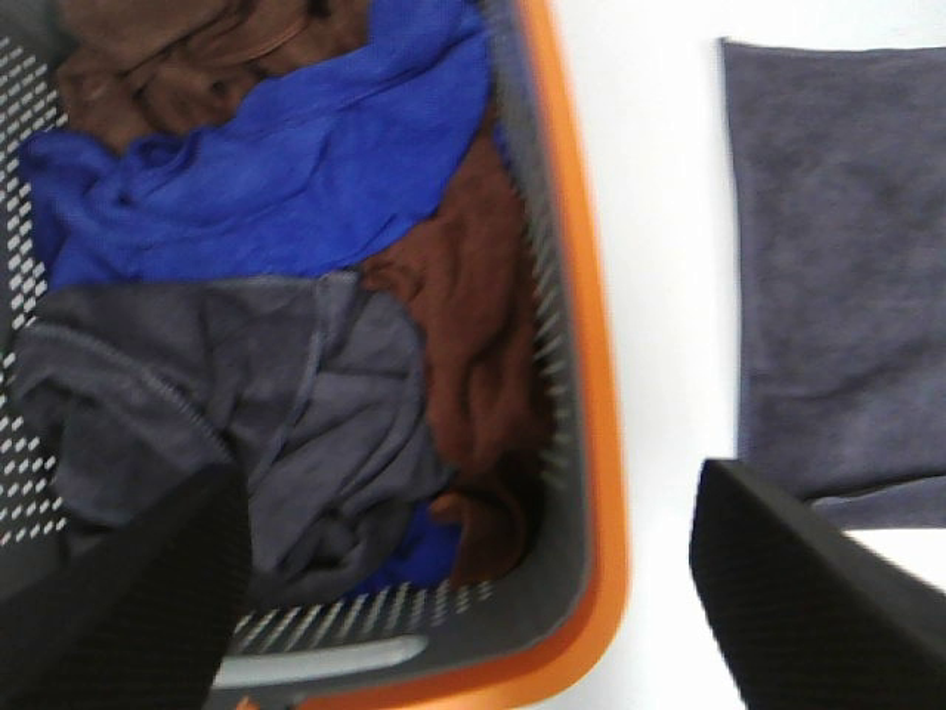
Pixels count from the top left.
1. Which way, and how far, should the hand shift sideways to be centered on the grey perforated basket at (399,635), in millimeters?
left by 27 mm
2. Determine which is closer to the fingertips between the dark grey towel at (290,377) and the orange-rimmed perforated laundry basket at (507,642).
the orange-rimmed perforated laundry basket
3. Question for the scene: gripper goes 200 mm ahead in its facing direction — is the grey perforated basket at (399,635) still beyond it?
no
